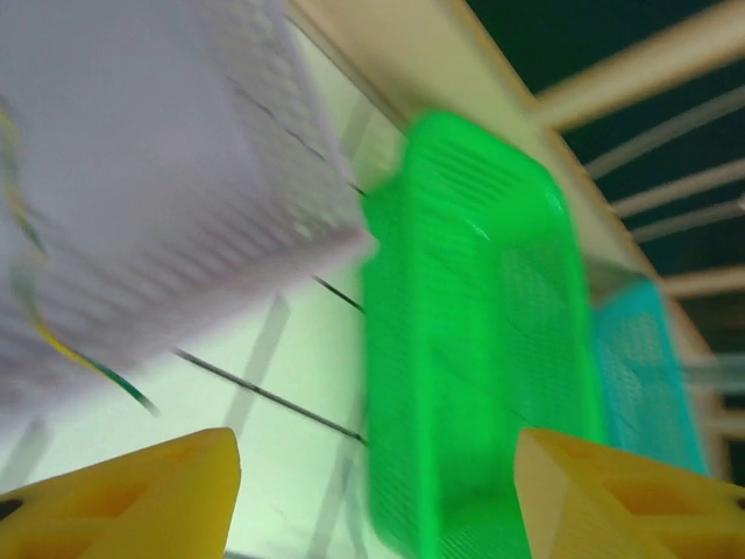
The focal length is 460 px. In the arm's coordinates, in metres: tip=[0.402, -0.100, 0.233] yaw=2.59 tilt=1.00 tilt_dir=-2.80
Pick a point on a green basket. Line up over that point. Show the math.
Green basket: pixel (480, 334)
Going straight down, the gripper lands at: (87, 420)
Error right in the image ≈ 0.367 m
Error up in the image ≈ 0.084 m
Image right, in the arm's axes = (cos(yaw), sin(yaw)) = (cos(2.59), sin(2.59)) = (-0.852, 0.524)
Image up, in the arm's axes = (-sin(yaw), cos(yaw)) = (-0.524, -0.852)
Move = error right * image right + error up * image up = 0.367 * (-0.852, 0.524) + 0.084 * (-0.524, -0.852) = (-0.357, 0.121) m
Goal = tip + move = (0.402, -0.100) + (-0.357, 0.121) = (0.045, 0.021) m
Distance to move = sqrt((-0.357)^2 + 0.121^2) = 0.377 m
Already lined up (within 0.02 m)? 0.377 >= 0.02, so no
